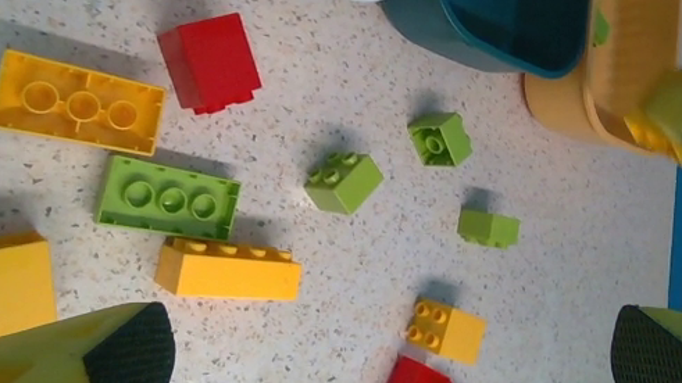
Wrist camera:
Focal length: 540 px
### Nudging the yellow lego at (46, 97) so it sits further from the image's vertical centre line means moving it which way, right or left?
Left.

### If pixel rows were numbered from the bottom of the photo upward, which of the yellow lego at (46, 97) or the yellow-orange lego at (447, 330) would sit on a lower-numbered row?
The yellow-orange lego.

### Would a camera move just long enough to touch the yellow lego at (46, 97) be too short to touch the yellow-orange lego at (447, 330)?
Yes.

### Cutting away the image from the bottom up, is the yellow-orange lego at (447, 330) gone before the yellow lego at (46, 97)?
Yes.

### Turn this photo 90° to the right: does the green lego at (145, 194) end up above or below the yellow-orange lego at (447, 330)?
Above.

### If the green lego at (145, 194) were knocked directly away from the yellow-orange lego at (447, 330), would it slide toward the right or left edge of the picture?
Left.

